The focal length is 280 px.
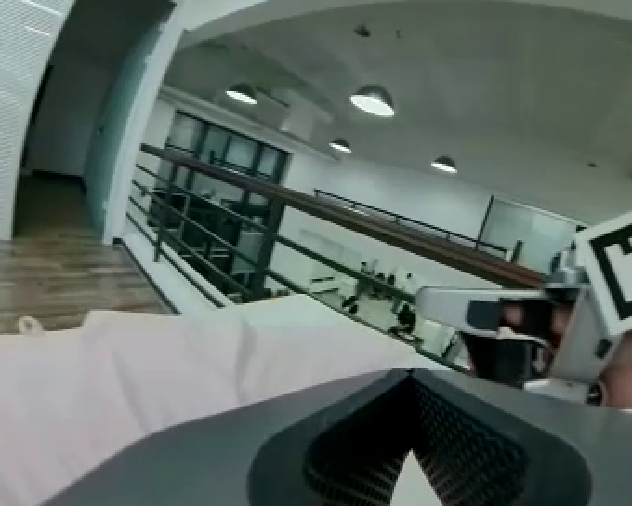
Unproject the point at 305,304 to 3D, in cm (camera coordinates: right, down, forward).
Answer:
(-2.8, 12.7, 70.9)

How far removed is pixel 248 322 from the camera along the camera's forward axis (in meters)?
0.54

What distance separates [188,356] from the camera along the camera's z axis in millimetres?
396

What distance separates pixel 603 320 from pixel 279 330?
51.4 cm

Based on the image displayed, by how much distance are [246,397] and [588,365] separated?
36.5 cm

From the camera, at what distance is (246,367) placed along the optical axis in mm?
415

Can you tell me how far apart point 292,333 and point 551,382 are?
18.43 inches

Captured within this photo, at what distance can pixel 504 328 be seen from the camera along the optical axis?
0.496 ft

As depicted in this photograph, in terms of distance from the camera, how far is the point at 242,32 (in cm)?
405.6

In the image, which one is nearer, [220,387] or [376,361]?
[220,387]

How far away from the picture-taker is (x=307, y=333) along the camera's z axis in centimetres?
56.2

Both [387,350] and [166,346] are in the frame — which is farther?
[387,350]

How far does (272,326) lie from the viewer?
55.6cm

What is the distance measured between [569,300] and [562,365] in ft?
0.13

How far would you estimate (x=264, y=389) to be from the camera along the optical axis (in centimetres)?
38.2

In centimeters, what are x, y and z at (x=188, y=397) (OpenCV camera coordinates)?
(-15.8, 16.8, 32.1)

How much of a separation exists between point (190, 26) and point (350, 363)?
313.3 cm

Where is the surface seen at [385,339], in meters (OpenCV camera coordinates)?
(0.150, 0.198, 0.607)

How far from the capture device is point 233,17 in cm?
182.4
